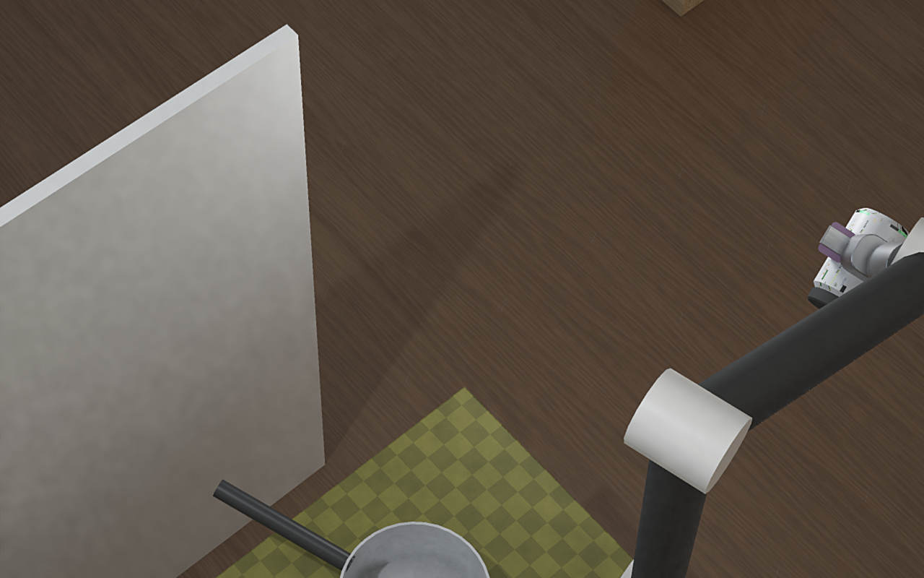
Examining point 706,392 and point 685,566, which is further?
point 685,566

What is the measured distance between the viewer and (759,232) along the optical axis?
3283mm

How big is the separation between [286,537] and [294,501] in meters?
0.947

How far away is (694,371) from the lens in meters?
3.132

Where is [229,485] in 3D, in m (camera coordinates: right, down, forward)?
(-0.260, 0.219, 2.044)

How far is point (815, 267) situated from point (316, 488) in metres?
0.974

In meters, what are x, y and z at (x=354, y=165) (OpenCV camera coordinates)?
(-0.195, -0.225, 3.325)

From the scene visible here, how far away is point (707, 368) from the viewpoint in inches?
123.44

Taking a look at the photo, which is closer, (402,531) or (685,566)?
(685,566)

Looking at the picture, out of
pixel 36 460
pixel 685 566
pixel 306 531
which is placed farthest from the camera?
pixel 36 460

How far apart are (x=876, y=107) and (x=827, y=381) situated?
606 mm

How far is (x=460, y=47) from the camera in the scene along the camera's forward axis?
11.396 ft

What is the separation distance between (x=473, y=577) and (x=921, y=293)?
66.5cm

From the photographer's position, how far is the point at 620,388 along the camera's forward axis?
3.110 meters

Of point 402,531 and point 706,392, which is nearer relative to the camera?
point 706,392

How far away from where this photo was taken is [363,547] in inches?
80.72

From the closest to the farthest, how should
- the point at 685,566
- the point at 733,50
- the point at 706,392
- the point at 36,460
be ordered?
the point at 706,392, the point at 685,566, the point at 36,460, the point at 733,50

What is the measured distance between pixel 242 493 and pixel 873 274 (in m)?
0.730

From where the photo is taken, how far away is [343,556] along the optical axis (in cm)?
203.3

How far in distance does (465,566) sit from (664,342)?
114.2 cm

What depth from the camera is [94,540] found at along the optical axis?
2.597 metres

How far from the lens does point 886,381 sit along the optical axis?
3.136m

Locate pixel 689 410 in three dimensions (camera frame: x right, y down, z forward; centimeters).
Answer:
(18.1, 9.6, 145.6)
